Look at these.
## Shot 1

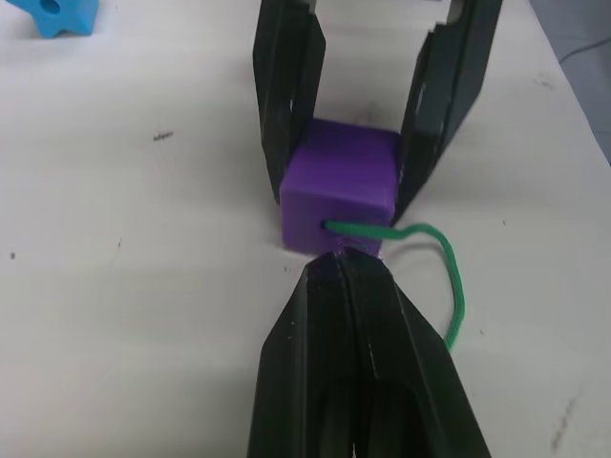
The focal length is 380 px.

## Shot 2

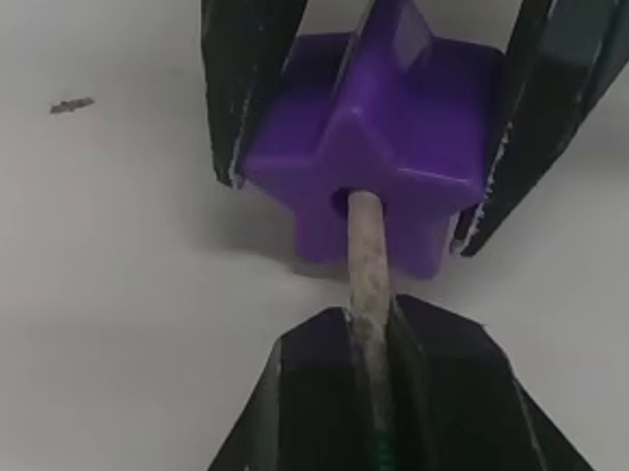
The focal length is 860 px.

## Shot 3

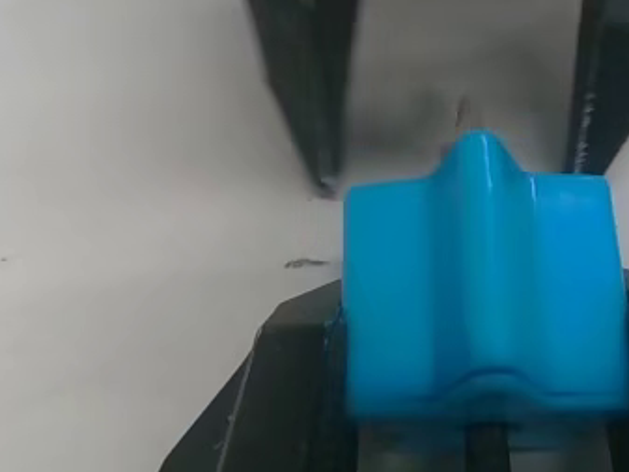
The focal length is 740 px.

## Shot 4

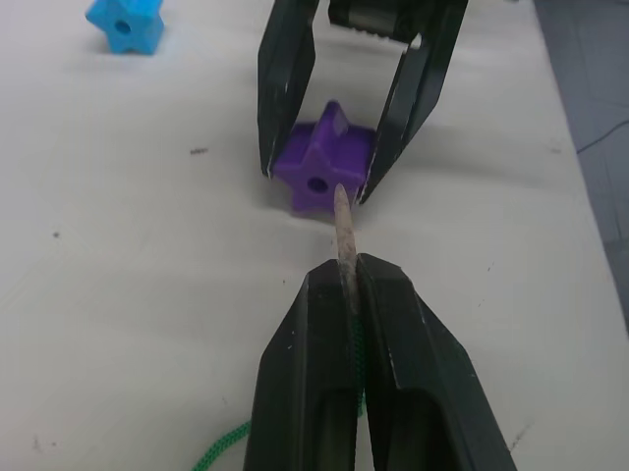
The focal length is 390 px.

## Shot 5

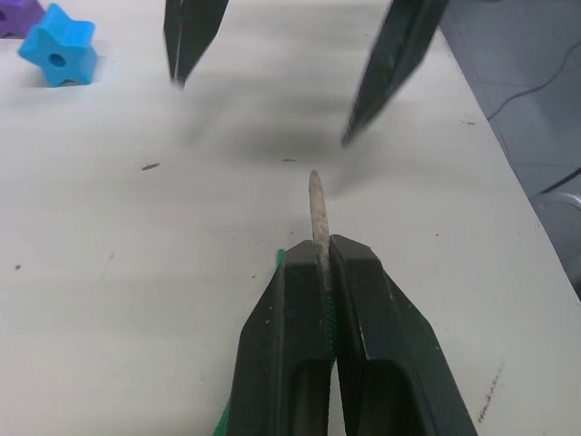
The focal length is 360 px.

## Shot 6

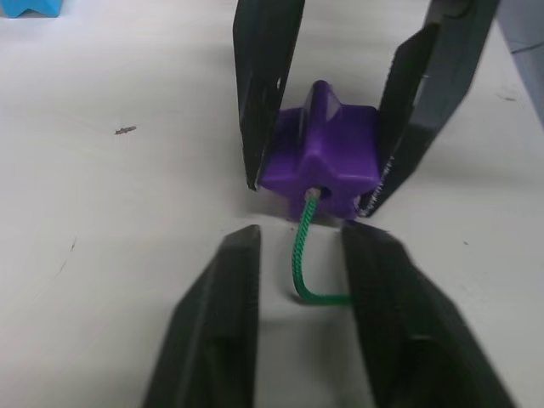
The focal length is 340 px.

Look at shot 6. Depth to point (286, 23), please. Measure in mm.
About 76 millimetres
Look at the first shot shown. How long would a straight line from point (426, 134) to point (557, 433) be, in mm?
About 82 millimetres
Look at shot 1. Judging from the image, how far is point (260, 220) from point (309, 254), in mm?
About 21 millimetres
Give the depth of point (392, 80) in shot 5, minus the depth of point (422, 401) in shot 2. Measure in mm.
39 millimetres
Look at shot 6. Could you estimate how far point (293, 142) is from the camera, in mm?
About 93 millimetres
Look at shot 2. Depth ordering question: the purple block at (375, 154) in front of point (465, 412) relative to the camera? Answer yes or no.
No
